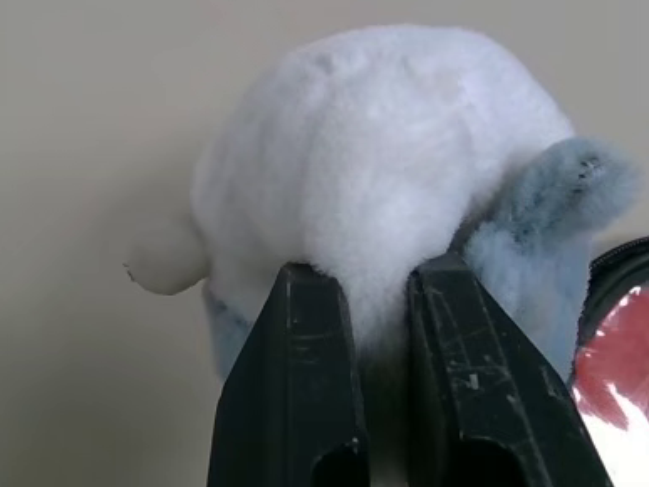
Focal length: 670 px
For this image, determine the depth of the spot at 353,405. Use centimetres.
6
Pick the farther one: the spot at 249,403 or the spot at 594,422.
spot at 594,422
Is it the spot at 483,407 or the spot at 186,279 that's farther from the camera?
spot at 186,279
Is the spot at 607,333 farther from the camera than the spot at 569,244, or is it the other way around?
spot at 607,333
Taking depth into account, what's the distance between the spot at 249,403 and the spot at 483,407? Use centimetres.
2
